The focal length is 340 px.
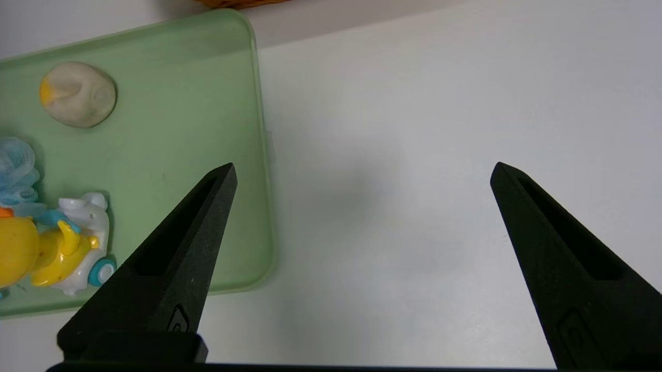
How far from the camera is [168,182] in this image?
1.054 feet

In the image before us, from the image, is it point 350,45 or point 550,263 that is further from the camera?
point 350,45

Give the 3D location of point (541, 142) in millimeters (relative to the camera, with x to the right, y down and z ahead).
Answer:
(174, -38, 279)

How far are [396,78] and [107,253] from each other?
1.053 ft

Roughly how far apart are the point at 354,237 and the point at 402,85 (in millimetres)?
144

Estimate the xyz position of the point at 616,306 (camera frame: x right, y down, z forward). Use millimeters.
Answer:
(52, 22, 62)

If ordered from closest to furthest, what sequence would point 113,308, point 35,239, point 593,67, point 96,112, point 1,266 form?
point 113,308, point 1,266, point 35,239, point 593,67, point 96,112

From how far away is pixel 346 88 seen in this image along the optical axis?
1.021ft

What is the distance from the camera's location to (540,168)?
277mm

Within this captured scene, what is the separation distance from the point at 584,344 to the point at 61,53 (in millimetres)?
482

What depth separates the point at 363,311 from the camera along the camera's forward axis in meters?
0.28

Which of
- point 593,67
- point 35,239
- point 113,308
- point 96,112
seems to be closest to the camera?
point 113,308

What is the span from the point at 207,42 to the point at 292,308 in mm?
271

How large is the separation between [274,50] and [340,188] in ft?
0.50

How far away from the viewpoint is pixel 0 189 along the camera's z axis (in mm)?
293

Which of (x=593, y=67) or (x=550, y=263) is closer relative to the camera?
(x=550, y=263)

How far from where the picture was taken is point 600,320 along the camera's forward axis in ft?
0.20

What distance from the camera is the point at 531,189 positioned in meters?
0.09

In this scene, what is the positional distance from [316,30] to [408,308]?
26.8 cm

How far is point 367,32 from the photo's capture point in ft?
1.03

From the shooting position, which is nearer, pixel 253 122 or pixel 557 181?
pixel 557 181

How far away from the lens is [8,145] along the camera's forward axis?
0.34m

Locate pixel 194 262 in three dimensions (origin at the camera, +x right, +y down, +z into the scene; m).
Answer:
(-0.035, 0.019, 0.085)
